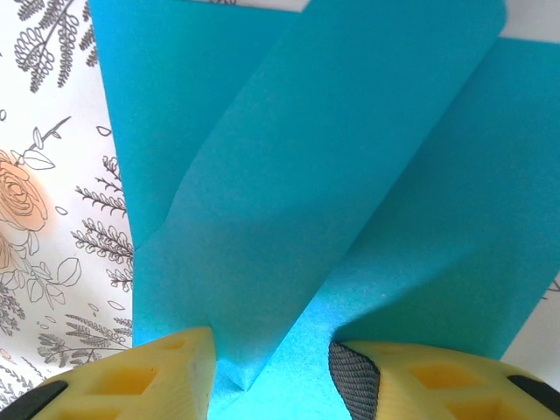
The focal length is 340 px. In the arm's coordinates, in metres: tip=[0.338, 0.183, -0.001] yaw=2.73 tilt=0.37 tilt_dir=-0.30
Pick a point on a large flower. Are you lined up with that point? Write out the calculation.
Large flower: pixel (22, 205)
Going straight down, the gripper lands at: (286, 339)
Gap right in the picture ≈ -0.092 m
Gap up in the picture ≈ 0.026 m
Picture right, in the arm's axes = (cos(yaw), sin(yaw)) = (cos(2.73), sin(2.73)) = (-0.916, 0.400)
Picture up, in the arm's axes = (-sin(yaw), cos(yaw)) = (-0.400, -0.916)
Move = gap right · picture right + gap up · picture up = -0.092 · (-0.916, 0.400) + 0.026 · (-0.400, -0.916) = (0.074, -0.061) m
New position = tip + move = (0.338, 0.183) + (0.074, -0.061) = (0.412, 0.122) m
Distance to move = √(0.074² + (-0.061)²) = 0.096 m
Lined up (within 0.02 m)? 0.096 ≥ 0.02, so no
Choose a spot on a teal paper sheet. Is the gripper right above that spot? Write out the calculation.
Teal paper sheet: pixel (269, 127)
Going straight down, the gripper lands at: (286, 339)
Gap right in the picture ≈ -0.003 m
Gap up in the picture ≈ 0.059 m
Picture right, in the arm's axes = (cos(yaw), sin(yaw)) = (cos(2.73), sin(2.73)) = (-0.916, 0.400)
Picture up, in the arm's axes = (-sin(yaw), cos(yaw)) = (-0.400, -0.916)
Move = gap right · picture right + gap up · picture up = -0.003 · (-0.916, 0.400) + 0.059 · (-0.400, -0.916) = (-0.021, -0.055) m
New position = tip + move = (0.338, 0.183) + (-0.021, -0.055) = (0.317, 0.128) m
Distance to move = √((-0.021)² + (-0.055)²) = 0.059 m
Lined up (within 0.02 m)? 0.059 ≥ 0.02, so no
